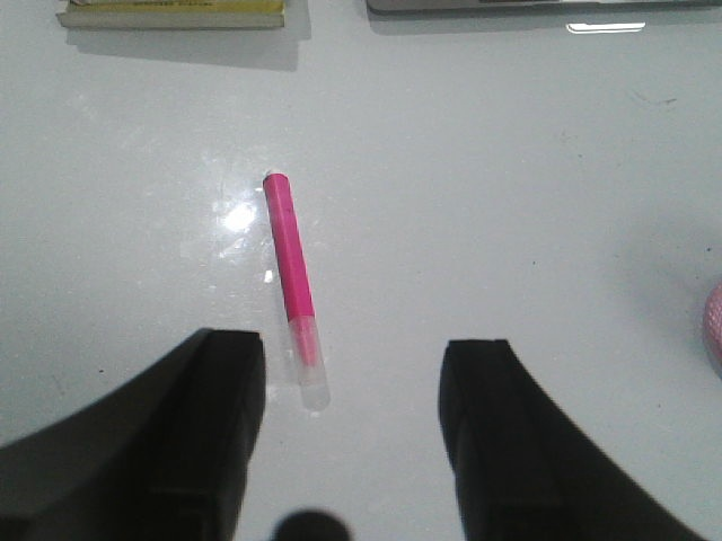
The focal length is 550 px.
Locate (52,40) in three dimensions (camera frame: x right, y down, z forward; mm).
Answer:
(-213, -141, 384)

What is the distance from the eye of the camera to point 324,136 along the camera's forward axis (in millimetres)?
368

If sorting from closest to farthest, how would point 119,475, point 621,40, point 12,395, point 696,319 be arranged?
1. point 119,475
2. point 12,395
3. point 696,319
4. point 621,40

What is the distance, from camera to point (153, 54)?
15.18 inches

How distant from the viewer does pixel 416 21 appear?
16.47 inches

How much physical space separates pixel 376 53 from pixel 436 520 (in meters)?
0.304

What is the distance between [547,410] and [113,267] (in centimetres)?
28.4

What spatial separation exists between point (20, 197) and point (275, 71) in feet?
0.588

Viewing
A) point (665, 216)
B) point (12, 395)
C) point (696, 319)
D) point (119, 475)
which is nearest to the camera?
point (119, 475)

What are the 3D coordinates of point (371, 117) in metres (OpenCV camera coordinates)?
(0.007, -0.087, 0.378)

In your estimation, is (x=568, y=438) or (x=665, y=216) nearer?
(x=568, y=438)

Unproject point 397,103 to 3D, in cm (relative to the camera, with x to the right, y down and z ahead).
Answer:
(2.5, -9.9, 38.5)

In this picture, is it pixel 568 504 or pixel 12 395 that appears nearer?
pixel 568 504

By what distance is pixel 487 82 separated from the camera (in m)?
0.399

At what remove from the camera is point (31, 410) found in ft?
0.926

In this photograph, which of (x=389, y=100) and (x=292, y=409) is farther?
(x=389, y=100)

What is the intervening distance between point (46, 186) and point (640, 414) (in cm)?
36.7

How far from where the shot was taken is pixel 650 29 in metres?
0.435

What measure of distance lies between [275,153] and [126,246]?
0.107 meters

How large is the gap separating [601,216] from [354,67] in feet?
0.646

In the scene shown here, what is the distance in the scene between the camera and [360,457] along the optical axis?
0.938ft

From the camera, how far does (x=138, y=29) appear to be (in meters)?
0.393

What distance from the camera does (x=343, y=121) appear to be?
1.231 ft
